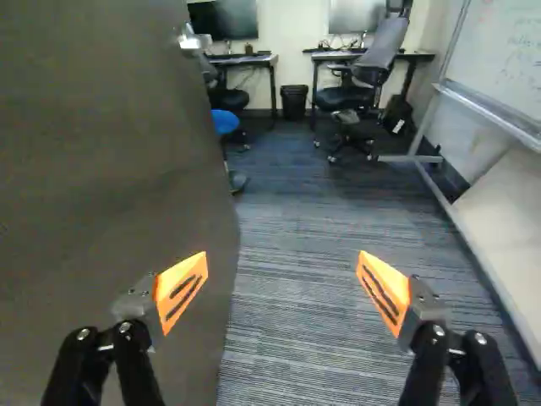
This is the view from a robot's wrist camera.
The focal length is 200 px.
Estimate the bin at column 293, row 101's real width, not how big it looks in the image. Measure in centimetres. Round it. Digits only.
31
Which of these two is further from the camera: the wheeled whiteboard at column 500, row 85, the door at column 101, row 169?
wheeled whiteboard
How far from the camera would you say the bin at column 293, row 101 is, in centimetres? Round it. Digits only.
269
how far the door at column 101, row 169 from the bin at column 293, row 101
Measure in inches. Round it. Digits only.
111
